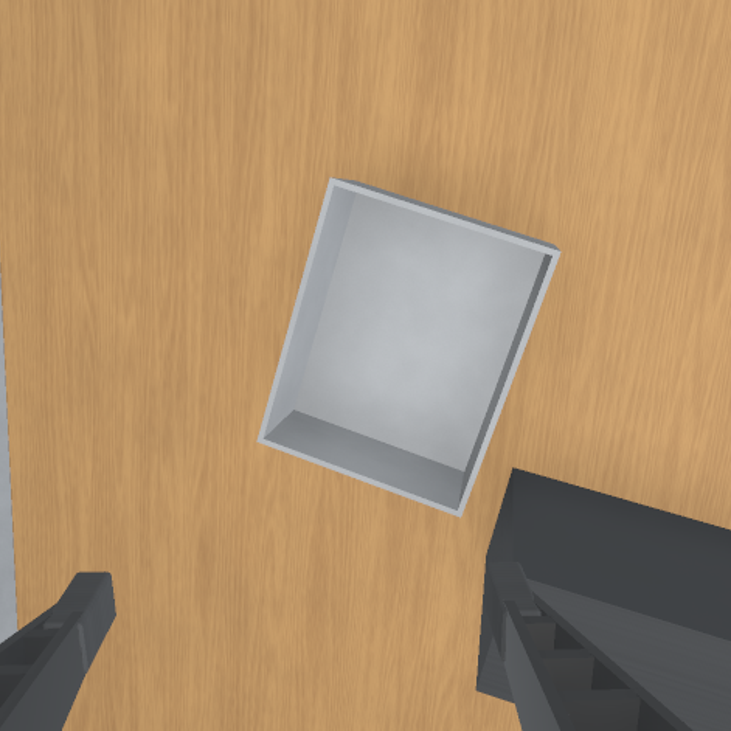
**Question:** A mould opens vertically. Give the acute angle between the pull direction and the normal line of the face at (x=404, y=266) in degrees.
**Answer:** About 0 deg

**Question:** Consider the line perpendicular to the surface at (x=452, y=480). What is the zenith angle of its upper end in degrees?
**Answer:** About 90 deg

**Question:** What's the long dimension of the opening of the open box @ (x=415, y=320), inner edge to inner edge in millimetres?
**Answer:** About 132 mm

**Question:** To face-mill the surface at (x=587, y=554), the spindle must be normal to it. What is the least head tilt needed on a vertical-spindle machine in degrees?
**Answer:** About 90 deg

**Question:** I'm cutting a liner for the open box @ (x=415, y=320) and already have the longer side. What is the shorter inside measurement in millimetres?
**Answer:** About 105 mm

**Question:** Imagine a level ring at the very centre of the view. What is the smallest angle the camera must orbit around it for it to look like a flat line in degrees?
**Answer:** About 72 deg

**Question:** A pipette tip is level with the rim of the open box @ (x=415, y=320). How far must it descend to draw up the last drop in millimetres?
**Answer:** About 52 mm

